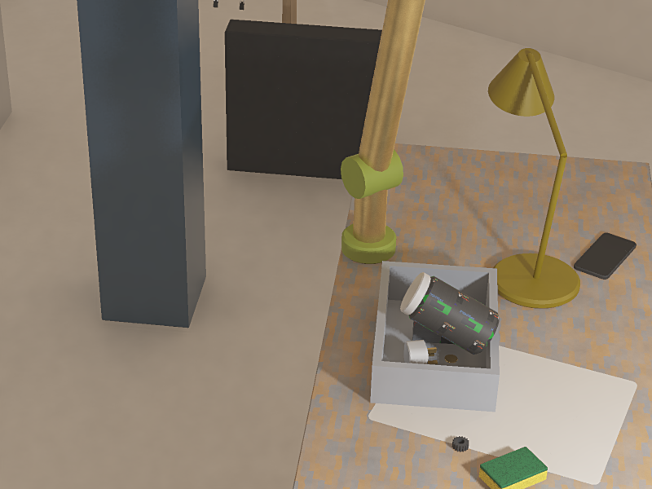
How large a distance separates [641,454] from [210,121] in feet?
9.817

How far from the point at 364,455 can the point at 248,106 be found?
2485mm

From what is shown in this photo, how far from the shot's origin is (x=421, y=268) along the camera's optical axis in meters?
2.471

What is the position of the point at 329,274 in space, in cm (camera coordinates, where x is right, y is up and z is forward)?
(1.1, -8.7, 416.4)

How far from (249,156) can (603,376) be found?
2.429m

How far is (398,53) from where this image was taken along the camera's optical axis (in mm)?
2349

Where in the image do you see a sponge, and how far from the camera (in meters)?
(513,470), 2.111 meters

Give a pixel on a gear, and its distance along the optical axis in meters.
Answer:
[460,443], 2.196 meters

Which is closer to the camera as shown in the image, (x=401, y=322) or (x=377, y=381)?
(x=377, y=381)

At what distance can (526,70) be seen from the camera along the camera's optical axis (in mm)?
2496

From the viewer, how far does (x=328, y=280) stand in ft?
13.567

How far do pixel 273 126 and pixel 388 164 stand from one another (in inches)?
80.91

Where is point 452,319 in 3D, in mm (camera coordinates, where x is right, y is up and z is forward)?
(202, -119, 2264)

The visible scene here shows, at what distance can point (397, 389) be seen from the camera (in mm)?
2257

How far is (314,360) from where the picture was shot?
12.518 feet

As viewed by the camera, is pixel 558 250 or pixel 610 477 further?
pixel 558 250

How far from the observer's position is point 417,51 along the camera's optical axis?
545.3 centimetres

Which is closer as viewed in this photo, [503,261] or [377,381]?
[377,381]

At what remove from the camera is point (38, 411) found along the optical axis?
142.27 inches
